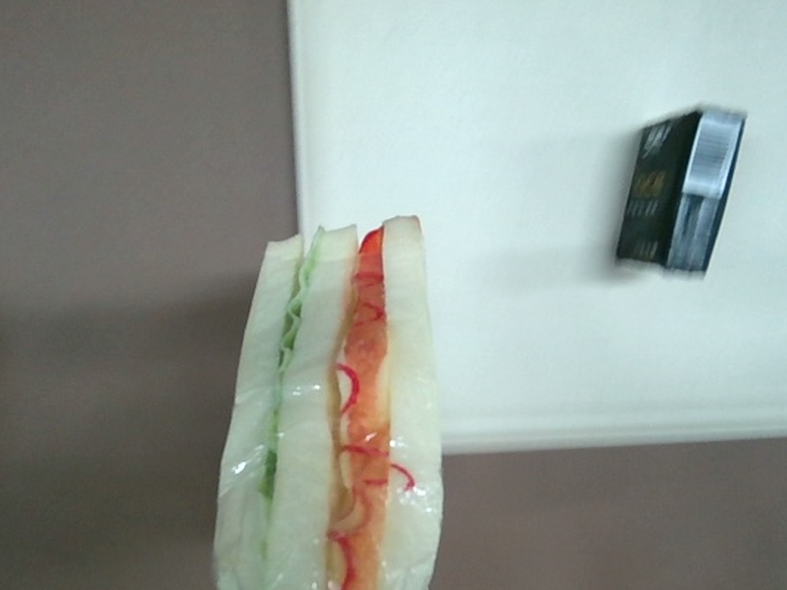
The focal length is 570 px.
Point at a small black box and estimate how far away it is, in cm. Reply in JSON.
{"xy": [689, 150], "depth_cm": 25.4}
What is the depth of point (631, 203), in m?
0.302
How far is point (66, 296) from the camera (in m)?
0.298
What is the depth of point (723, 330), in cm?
33.6
